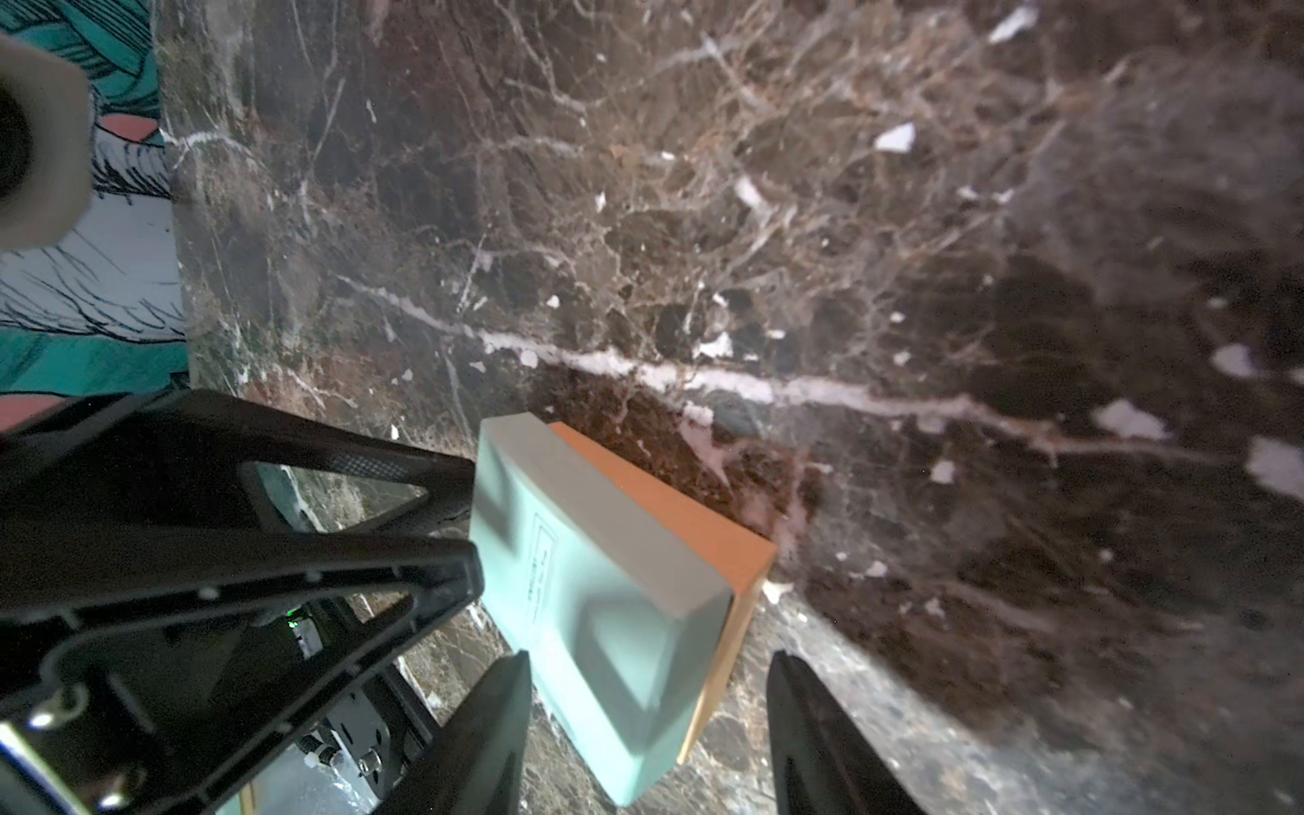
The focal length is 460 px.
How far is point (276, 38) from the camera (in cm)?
21.1
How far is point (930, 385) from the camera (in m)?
0.089
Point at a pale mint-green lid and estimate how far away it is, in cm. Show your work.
Position in the image: (587, 600)
Edges: (483, 423), (692, 725)
Span in pixels = √((692 - 483)² + (725 - 423)²) = 367 px
Actual span ≈ 8.6 cm
Distance from the camera = focal length · actual span / span in pixels = 460 · 8.6 / 367 = 10.8 cm
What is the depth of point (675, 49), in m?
0.106
